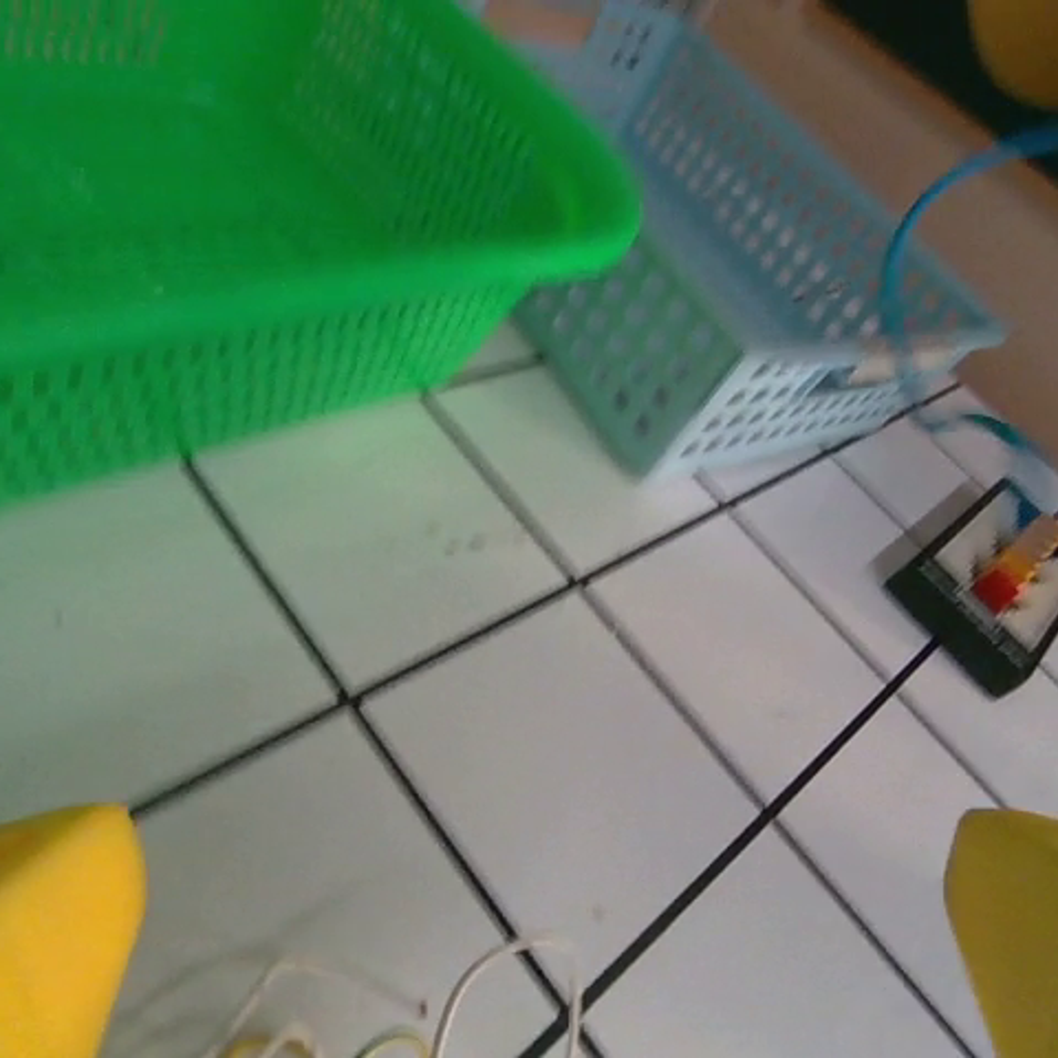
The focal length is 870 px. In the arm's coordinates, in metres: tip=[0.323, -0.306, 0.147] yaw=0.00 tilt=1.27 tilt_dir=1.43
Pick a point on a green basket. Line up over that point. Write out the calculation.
Green basket: pixel (139, 230)
Where the gripper would land: below the picture
Error right in the picture ≈ -0.111 m
Error up in the picture ≈ 0.268 m
Picture right, in the arm's axes = (cos(yaw), sin(yaw)) = (cos(0.00), sin(0.00)) = (1.000, 0.000)
Picture up, in the arm's axes = (-sin(yaw), cos(yaw)) = (0.000, 1.000)
Move = error right · picture right + error up · picture up = -0.111 · (1.000, 0.000) + 0.268 · (0.000, 1.000) = (-0.111, 0.268) m
New position = tip + move = (0.323, -0.306) + (-0.111, 0.268) = (0.212, -0.038) m
Length of the move = √((-0.111)² + 0.268²) = 0.290 m
Lined up before moving (within 0.02 m)? 0.290 ≥ 0.02, so no
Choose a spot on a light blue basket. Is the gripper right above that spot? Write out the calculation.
Light blue basket: pixel (726, 347)
Where the gripper would land: below the picture
Error right in the picture ≈ 0.094 m
Error up in the picture ≈ 0.220 m
Picture right, in the arm's axes = (cos(yaw), sin(yaw)) = (cos(0.00), sin(0.00)) = (1.000, 0.000)
Picture up, in the arm's axes = (-sin(yaw), cos(yaw)) = (0.000, 1.000)
Move = error right · picture right + error up · picture up = 0.094 · (1.000, 0.000) + 0.220 · (0.000, 1.000) = (0.094, 0.220) m
New position = tip + move = (0.323, -0.306) + (0.094, 0.220) = (0.417, -0.086) m
Length of the move = √(0.094² + 0.220²) = 0.239 m
Lined up (within 0.02 m)? 0.239 ≥ 0.02, so no
